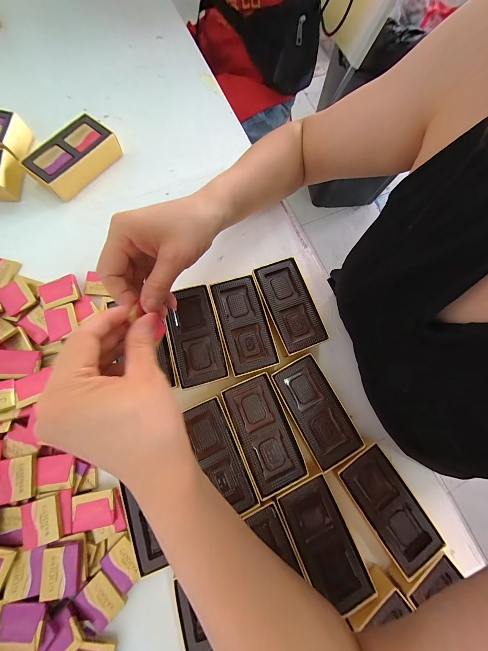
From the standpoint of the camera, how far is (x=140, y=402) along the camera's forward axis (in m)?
0.14

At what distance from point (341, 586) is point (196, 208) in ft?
1.24

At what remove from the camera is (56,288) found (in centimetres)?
27.5

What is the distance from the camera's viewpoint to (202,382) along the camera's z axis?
25.1 centimetres

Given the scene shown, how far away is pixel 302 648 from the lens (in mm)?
128

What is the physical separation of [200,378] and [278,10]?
2.525 feet

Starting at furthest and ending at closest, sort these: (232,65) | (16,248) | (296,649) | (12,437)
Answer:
(232,65), (16,248), (12,437), (296,649)

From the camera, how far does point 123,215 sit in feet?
0.56

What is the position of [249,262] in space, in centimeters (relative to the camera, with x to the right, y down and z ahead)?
(0.8, -9.0, 32.6)

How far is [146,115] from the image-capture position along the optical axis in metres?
0.45

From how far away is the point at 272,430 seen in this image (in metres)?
0.25

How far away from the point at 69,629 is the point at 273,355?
1.024 ft

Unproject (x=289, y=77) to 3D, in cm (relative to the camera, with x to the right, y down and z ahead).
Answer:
(11.3, -61.8, 56.7)

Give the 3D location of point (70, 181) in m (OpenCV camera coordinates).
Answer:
(-0.232, -0.192, 0.304)

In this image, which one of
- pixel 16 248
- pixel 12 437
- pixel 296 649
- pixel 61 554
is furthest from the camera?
pixel 16 248

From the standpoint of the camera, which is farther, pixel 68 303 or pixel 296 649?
pixel 68 303

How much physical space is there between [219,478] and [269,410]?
0.09m

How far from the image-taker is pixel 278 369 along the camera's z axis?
256 millimetres

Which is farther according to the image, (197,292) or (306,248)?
(306,248)

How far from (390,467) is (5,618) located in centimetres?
38.5

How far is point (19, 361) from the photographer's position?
25.0 cm

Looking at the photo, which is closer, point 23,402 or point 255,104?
point 23,402

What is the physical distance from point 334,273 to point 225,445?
45.9cm
